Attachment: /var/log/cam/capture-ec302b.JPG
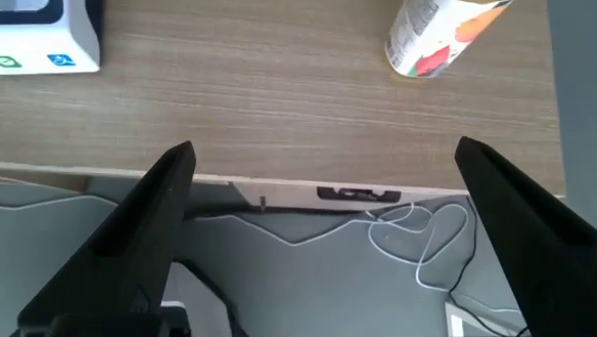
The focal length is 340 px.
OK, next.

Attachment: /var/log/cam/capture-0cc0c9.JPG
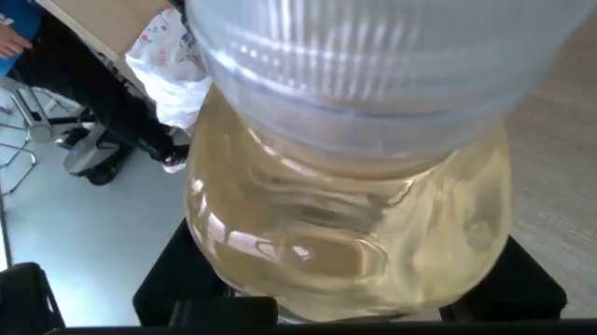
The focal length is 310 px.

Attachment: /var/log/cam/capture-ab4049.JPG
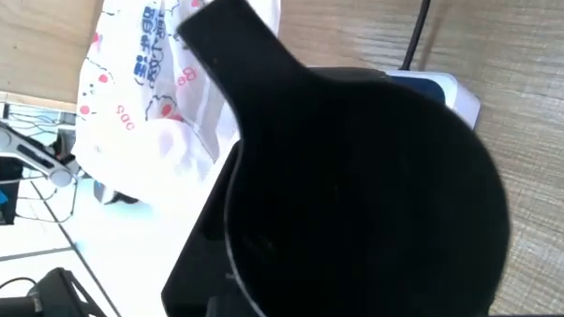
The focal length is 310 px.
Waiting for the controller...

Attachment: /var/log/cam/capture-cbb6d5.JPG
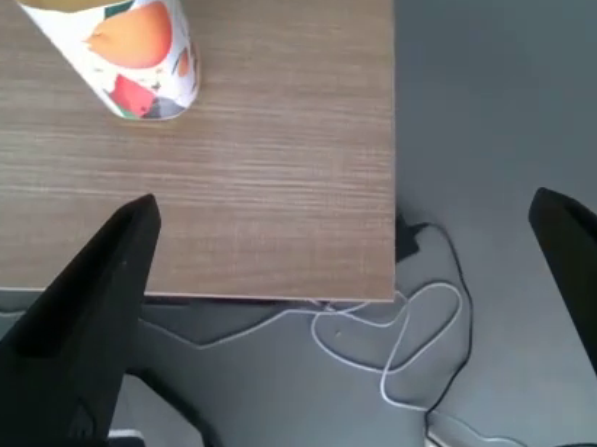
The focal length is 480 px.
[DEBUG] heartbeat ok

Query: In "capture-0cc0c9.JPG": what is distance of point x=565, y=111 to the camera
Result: 28.9 cm
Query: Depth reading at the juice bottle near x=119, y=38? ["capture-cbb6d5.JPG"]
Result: 21.8 cm
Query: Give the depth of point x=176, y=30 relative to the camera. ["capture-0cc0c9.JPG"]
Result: 59.6 cm
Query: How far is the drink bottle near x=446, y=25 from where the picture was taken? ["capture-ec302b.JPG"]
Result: 25.1 cm
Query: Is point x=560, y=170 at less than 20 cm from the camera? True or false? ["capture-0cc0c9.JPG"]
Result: false
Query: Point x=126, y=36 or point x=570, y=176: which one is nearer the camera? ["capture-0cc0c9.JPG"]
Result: point x=570, y=176
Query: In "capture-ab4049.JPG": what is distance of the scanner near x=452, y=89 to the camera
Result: 14.2 cm
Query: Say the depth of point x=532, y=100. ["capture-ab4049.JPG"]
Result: 17.4 cm
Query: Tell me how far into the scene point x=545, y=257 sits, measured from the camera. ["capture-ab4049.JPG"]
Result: 16.3 cm
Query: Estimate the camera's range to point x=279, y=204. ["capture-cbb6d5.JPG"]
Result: 32.1 cm
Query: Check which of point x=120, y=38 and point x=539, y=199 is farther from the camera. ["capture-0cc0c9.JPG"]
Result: point x=120, y=38
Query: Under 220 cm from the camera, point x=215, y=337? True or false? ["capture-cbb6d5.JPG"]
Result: true
